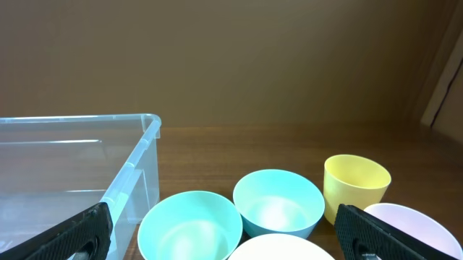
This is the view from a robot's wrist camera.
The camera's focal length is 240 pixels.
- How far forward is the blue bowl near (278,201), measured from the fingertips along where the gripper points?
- 21.5 cm
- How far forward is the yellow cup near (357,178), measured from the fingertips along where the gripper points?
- 20.7 cm
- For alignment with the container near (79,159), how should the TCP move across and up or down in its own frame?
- Left 23.6 cm; down 12.4 cm
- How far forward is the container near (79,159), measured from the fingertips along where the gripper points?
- 23.8 cm
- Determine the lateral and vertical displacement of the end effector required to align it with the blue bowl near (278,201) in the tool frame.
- Right 7.6 cm; down 18.3 cm
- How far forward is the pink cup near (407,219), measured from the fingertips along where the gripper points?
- 10.9 cm
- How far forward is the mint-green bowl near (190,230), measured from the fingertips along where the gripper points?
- 16.0 cm
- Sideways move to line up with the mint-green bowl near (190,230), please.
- Left 5.4 cm
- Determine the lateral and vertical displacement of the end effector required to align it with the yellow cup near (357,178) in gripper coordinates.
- Right 18.4 cm; down 13.4 cm
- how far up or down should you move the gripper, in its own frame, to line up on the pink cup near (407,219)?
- Down 11.4 cm
